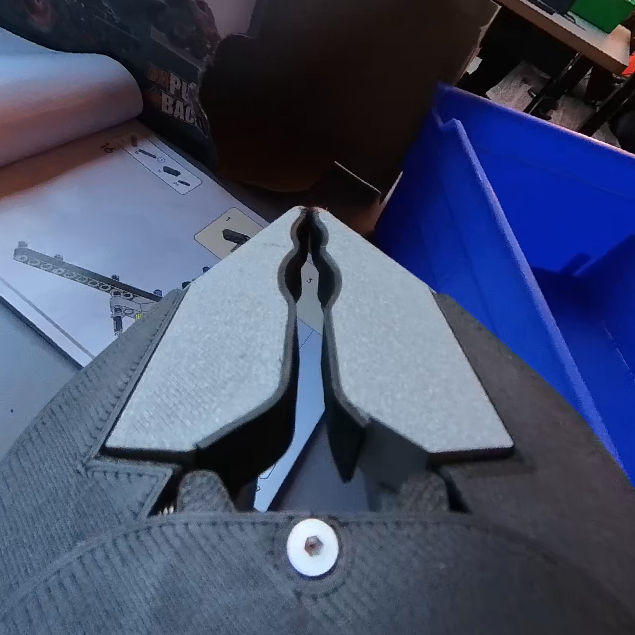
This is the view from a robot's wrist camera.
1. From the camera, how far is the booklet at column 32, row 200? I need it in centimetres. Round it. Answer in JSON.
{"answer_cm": 20}
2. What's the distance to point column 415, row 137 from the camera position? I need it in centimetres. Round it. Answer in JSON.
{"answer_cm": 25}
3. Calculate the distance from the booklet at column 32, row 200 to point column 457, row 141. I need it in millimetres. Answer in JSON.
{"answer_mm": 205}
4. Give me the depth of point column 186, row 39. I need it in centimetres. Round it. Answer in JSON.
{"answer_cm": 20}
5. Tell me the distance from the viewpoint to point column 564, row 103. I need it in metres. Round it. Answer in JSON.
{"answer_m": 3.03}
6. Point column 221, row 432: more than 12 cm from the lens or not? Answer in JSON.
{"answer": false}
